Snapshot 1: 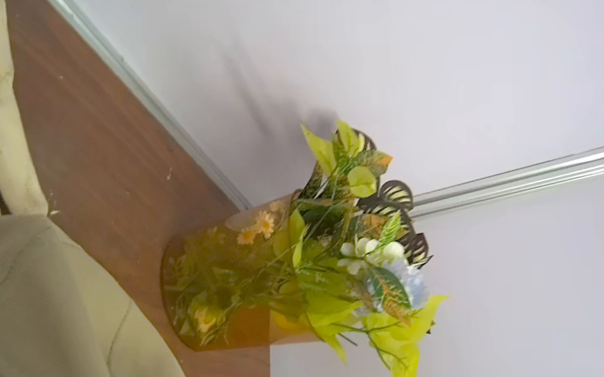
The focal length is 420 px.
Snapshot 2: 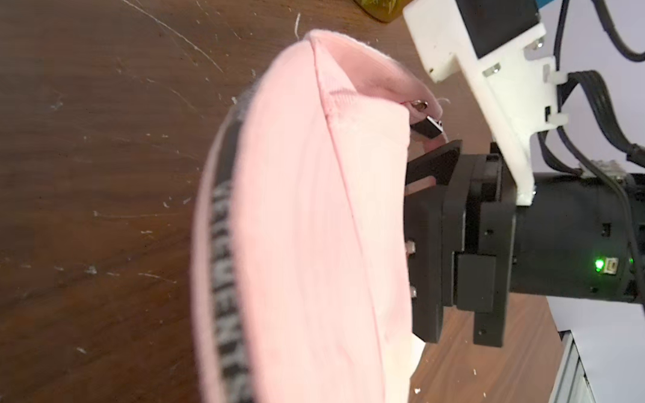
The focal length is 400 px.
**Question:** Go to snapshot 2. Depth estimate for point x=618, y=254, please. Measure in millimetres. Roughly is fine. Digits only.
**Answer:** 159

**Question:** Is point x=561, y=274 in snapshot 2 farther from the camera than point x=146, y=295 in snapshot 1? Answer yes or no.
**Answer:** no

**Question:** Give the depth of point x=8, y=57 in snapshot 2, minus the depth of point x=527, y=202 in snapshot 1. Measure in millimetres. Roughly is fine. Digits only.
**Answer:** -521

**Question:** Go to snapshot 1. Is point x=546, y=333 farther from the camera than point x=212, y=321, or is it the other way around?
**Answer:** point x=546, y=333

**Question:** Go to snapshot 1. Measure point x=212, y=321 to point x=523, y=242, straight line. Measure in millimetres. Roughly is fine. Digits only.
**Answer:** 477

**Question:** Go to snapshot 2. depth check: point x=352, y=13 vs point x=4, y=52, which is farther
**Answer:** point x=352, y=13

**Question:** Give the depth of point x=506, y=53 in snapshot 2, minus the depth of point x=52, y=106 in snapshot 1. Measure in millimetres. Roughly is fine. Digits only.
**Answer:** -231

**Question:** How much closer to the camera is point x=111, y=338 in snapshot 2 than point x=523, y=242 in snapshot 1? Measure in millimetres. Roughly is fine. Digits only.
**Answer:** 506

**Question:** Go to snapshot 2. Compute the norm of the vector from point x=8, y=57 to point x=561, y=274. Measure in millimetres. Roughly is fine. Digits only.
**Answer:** 236

